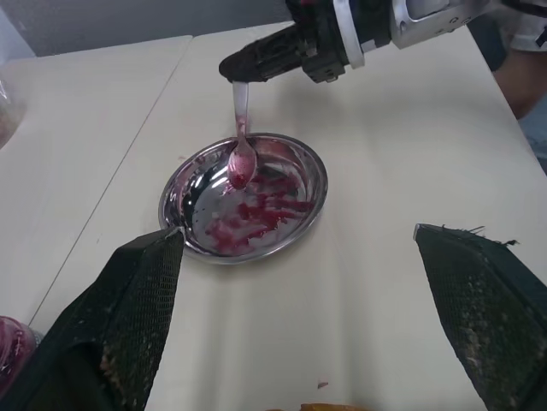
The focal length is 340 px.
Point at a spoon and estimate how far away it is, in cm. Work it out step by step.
Location: (242, 163)
Endpoints: (240, 189), (247, 83)
Size in pixels = sqrt((247 - 240)^2 + (189 - 83)^2) = 106 px
True size: about 9.7 cm
Distance = focal length * true size / size in pixels = 340 * 9.7 / 106 = 31.1 cm
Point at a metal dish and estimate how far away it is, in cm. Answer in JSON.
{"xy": [198, 201], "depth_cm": 29.9}
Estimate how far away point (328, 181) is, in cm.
29.5
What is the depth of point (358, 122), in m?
0.337
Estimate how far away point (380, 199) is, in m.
0.272
